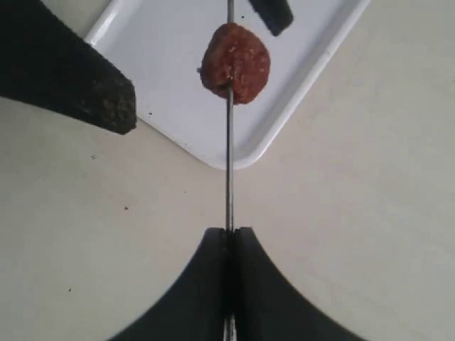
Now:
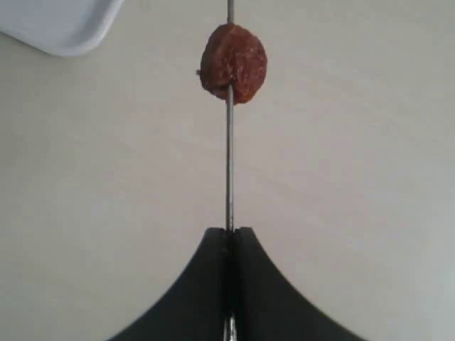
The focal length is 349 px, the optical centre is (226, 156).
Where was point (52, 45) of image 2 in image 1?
[215, 160]
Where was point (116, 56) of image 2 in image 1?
[271, 176]
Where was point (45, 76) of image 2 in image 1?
[202, 186]
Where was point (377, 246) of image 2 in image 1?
out of view
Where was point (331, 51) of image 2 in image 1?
out of view
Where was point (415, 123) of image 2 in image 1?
out of view
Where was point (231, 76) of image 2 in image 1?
moved
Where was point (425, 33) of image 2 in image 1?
out of view
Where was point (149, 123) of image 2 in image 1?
[296, 251]
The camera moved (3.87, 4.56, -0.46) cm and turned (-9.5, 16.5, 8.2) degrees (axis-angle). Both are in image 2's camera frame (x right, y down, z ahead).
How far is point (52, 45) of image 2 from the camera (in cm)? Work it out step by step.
In image 1: (215, 160)
Lens distortion: small
Corrected for the turn = (215, 160) rotated by (9.5, -16.5, -8.2) degrees = (106, 109)
Parallax in y = 109 − 45 = 64 px
Pixels from centre = 109 − 156 = -47 px
Depth = (focal length × move down − pixels from centre × move ahead) / parallax = (349 × 4.56 − (-47) × (-0.46)) / 64 = (1591.44 − 21.62) / 64 = 1569.82 / 64 = 24.5 cm
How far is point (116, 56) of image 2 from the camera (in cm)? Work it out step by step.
In image 1: (271, 176)
Lens distortion: small
Corrected for the turn = (271, 176) rotated by (9.5, -16.5, -8.2) degrees = (168, 118)
Parallax in y = 118 − 56 = 62 px
Pixels from centre = 118 − 156 = -38 px
Depth = (focal length × move down − pixels from centre × move ahead) / parallax = (349 × 4.56 − (-38) × (-0.46)) / 62 = (1591.44 − 17.48) / 62 = 1573.96 / 62 = 25.4 cm
